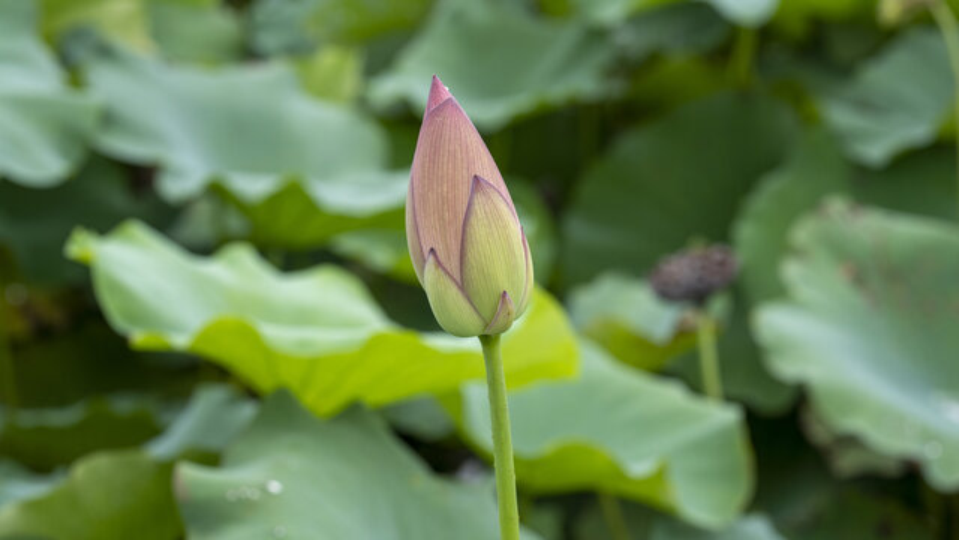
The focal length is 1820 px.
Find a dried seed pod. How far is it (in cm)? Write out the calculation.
Location: (694, 273)
Endpoints: (652, 285), (736, 261)
Apparent size = √((736 − 652)² + (285 − 261)²) = 87 px
Actual size ≈ 6.8 cm
Distance = focal length × actual size ÷ apparent size = 1820 × 6.8 ÷ 87 = 142.3 cm
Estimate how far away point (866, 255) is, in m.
1.614
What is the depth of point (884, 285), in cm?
159.6
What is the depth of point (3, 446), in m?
1.441
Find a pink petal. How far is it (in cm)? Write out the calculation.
Location: (447, 176)
Endpoints: (441, 83), (453, 276)
Apparent size = √((453 − 441)² + (276 − 83)²) = 193 px
Actual size ≈ 8.8 cm
Distance = focal length × actual size ÷ apparent size = 1820 × 8.8 ÷ 193 = 83.0 cm
